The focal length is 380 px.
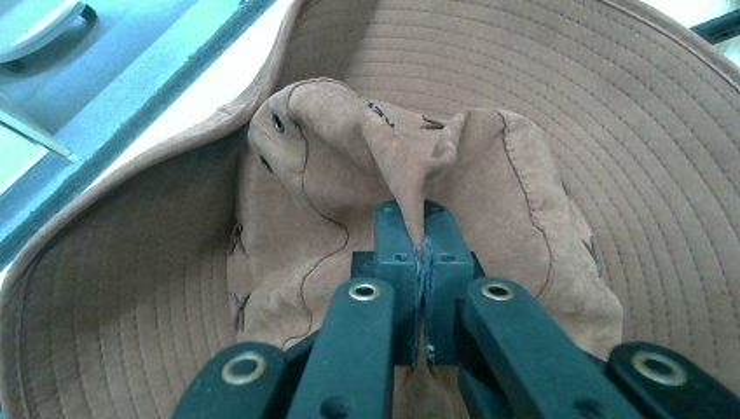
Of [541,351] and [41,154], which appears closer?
[541,351]

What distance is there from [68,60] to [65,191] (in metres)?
0.612

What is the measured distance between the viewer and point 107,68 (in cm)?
140.4

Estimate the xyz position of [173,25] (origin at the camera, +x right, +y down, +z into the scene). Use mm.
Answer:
(-754, -707, 1441)

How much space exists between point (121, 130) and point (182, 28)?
45.9cm

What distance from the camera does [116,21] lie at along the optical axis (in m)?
1.504

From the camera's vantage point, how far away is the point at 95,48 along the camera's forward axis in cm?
146.4

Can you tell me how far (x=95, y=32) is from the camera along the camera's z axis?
1499 mm

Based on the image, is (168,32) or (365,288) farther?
(168,32)

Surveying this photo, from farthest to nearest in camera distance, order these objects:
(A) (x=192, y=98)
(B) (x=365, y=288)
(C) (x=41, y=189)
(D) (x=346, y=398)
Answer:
(C) (x=41, y=189), (A) (x=192, y=98), (B) (x=365, y=288), (D) (x=346, y=398)

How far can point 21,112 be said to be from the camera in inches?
51.03

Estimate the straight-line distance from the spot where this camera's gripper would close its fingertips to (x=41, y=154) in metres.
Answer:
1.511

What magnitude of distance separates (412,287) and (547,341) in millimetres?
30

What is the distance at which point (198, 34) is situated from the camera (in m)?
1.398

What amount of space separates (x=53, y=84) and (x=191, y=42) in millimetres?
557

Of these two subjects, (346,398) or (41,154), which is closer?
(346,398)

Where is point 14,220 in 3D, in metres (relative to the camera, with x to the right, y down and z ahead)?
(-1.086, 0.033, 1.149)

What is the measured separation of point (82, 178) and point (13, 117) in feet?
0.772

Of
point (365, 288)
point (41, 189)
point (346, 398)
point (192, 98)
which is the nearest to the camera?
point (346, 398)

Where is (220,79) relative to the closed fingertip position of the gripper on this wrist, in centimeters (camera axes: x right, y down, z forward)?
(-19.9, -17.3, 36.4)

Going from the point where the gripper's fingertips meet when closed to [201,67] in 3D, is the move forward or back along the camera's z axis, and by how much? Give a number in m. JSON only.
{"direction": "forward", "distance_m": 1.218}

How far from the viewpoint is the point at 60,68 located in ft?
4.750

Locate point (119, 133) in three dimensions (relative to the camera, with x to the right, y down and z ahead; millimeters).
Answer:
(-851, -259, 1276)

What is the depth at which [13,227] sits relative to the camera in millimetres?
1143

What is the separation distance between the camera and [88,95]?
4.476 ft

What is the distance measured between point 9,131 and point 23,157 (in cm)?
9.5
